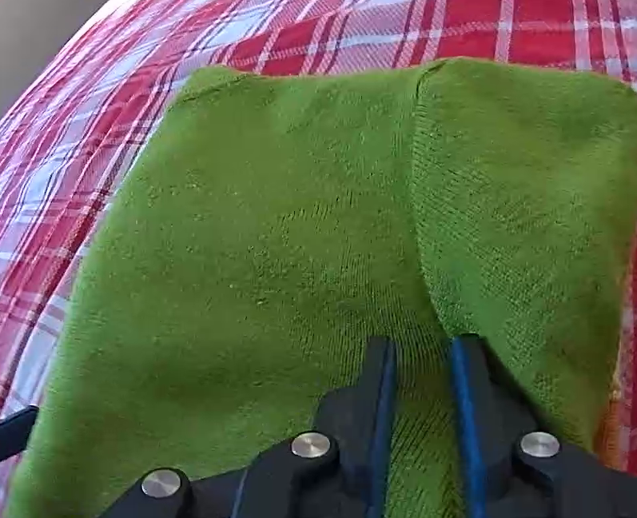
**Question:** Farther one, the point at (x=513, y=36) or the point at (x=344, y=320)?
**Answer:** the point at (x=513, y=36)

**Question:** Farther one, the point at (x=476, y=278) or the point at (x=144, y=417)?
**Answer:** the point at (x=144, y=417)

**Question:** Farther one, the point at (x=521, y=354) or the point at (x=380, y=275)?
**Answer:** the point at (x=380, y=275)

